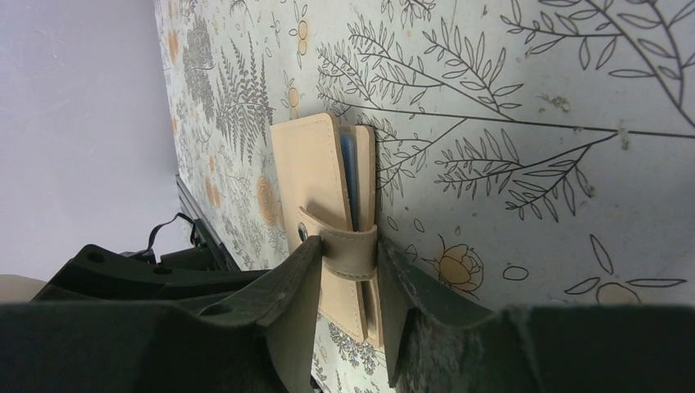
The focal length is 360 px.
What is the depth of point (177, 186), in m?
0.724
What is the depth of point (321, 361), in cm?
24.0
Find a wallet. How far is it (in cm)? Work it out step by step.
Position in the image: (307, 149)
Edges: (320, 114), (342, 329)
Size in the image = √((342 − 320)² + (329 − 114)²) = 216 px
True size ≈ 10.4 cm
Distance = focal length × true size / size in the image = 360 × 10.4 / 216 = 17.3 cm
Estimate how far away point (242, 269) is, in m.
0.385
